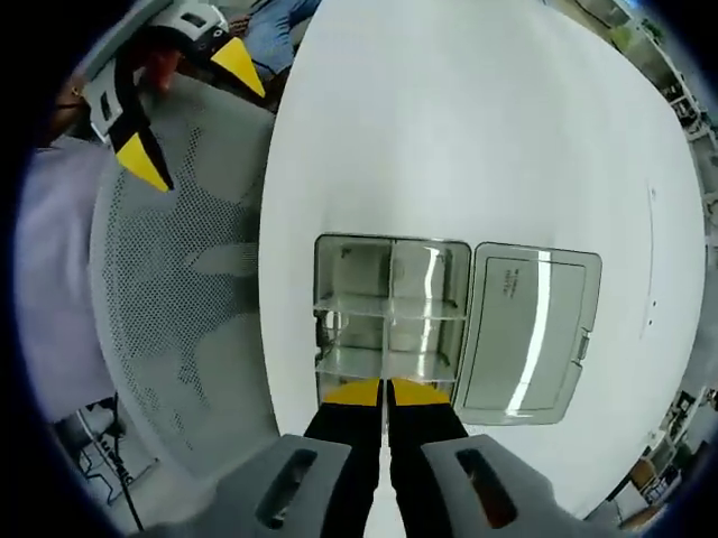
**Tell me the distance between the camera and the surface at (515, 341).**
Around 16.6 centimetres.

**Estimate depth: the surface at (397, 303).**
The surface at (397, 303) sits about 20.0 centimetres away.

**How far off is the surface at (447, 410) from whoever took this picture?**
About 7.3 centimetres from the camera.

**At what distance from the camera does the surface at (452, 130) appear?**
About 19.8 centimetres.

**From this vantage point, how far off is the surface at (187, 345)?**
18.4 centimetres.

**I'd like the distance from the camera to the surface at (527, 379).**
The surface at (527, 379) sits about 16.2 centimetres away.

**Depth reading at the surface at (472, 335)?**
The camera is 17.4 centimetres from the surface at (472, 335).

